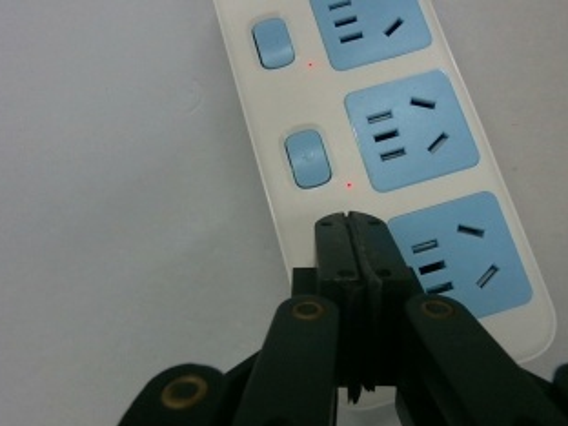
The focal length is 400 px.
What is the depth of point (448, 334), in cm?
6.5
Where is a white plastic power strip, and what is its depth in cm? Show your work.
Position in the image: (294, 90)
Endpoints: (273, 219), (485, 135)
Apparent size = sqrt((485 - 273)^2 + (219 - 135)^2) = 228 px
Actual size: about 7.1 cm
Depth = focal length * actual size / apparent size = 400 * 7.1 / 228 = 12.5 cm
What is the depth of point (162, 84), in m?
0.161
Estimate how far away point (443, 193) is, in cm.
11.9
